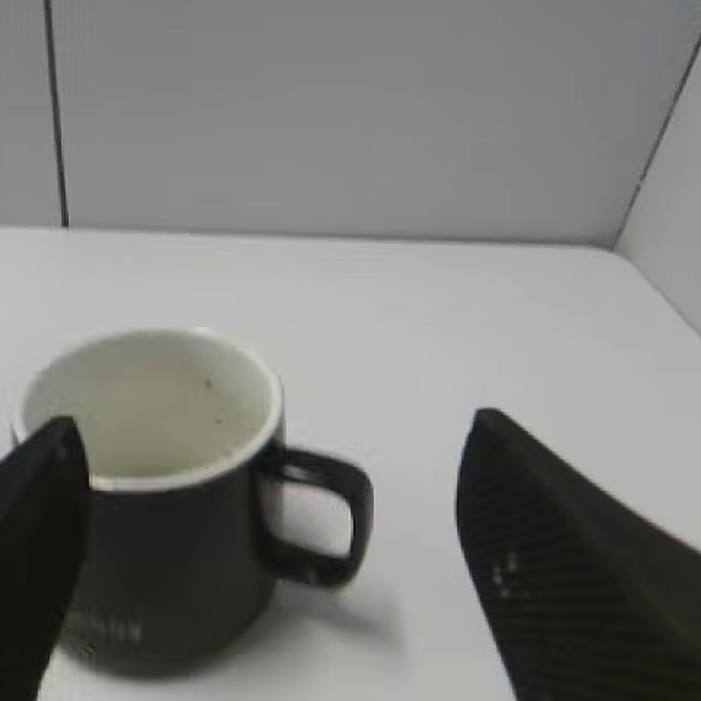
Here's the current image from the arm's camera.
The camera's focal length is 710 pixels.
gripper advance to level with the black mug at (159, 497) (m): 0.05
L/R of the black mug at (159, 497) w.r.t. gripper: left
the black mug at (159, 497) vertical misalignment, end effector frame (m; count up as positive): -0.05
